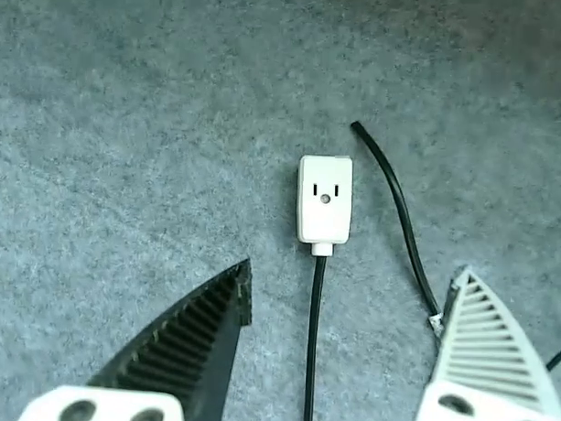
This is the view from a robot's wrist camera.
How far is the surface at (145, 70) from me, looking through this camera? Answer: approximately 257 mm
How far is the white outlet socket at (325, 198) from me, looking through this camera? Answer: approximately 230 mm
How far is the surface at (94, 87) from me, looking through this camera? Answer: approximately 255 mm
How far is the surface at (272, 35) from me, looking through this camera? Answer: approximately 263 mm
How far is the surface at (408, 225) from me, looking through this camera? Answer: approximately 239 mm
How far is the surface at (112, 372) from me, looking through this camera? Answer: approximately 82 mm
